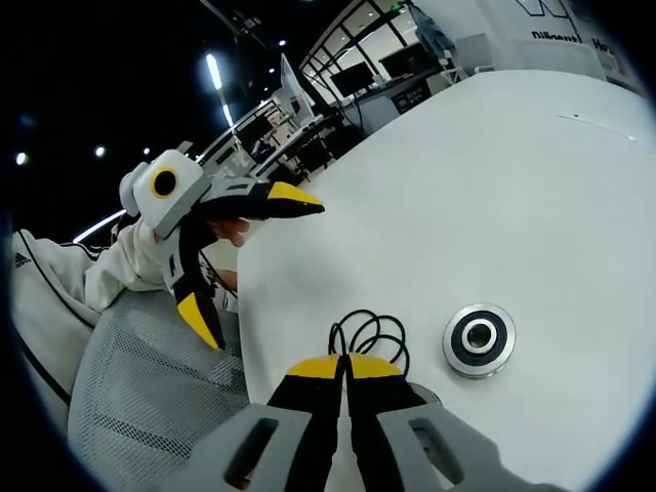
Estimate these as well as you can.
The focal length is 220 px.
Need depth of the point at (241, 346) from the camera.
Looks like 239 millimetres.

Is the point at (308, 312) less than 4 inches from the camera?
No

